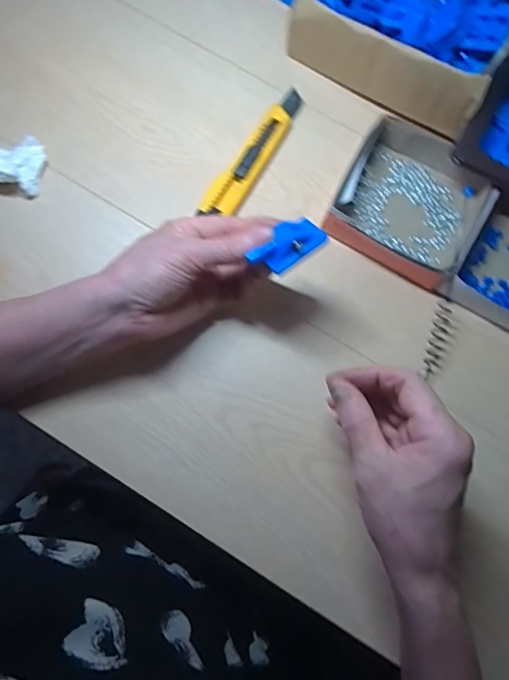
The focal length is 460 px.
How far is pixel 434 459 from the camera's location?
0.267m

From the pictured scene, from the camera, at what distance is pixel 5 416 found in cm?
105.1

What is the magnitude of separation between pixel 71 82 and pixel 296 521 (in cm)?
45.0

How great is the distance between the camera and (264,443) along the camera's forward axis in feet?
1.248

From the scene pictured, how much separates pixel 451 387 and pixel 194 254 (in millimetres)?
251

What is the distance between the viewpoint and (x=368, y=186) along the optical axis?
17.16 inches

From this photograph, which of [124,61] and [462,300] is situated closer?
[462,300]

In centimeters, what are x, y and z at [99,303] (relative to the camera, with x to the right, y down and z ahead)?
(-10.8, -2.6, 32.1)

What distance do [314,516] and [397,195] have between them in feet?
0.981

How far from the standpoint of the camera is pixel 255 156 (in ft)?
1.400

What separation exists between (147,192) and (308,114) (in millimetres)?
179

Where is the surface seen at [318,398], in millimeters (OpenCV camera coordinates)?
(55, 50, 392)

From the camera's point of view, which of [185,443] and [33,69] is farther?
[33,69]

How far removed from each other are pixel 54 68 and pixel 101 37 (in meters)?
0.056

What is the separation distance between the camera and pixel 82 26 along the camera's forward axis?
0.452m

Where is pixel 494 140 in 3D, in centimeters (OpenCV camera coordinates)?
(22.0, -18.2, 42.3)

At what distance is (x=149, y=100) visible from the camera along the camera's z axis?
1.468 feet

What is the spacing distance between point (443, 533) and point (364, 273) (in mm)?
227

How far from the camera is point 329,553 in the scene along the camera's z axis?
363 millimetres

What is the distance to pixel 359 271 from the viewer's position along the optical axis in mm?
413

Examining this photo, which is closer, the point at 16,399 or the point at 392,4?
the point at 16,399
